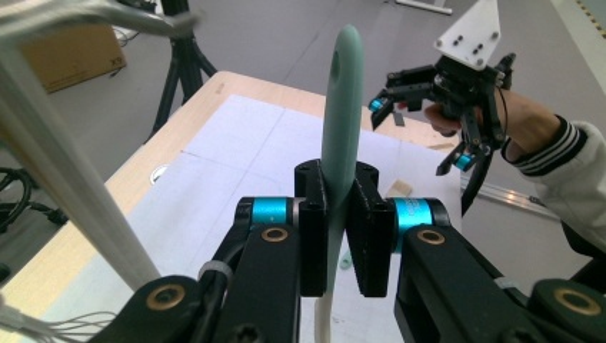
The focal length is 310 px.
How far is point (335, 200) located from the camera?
0.320ft

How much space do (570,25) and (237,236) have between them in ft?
11.492

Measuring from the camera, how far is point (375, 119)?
14.84 inches

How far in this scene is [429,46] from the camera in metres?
2.221

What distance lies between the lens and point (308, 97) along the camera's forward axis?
0.716m

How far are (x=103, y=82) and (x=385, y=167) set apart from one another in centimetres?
172.4

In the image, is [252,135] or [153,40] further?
[153,40]

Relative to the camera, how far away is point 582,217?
1.330 ft

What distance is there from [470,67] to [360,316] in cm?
32.2

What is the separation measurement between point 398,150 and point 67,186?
562 millimetres

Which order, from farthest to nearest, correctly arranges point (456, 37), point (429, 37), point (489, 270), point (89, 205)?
point (429, 37), point (456, 37), point (89, 205), point (489, 270)

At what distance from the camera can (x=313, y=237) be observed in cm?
8.2

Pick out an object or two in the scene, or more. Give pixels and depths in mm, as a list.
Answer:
- green handle (338, 153): 92 mm

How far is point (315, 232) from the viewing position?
0.081 metres

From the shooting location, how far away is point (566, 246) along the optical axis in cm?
122.4

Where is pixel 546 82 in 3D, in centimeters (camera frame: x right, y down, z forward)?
(158.2, -57.9, 200.0)

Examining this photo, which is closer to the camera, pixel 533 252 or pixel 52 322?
pixel 52 322

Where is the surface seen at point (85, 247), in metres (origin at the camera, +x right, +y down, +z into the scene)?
(-0.311, 0.109, 0.438)
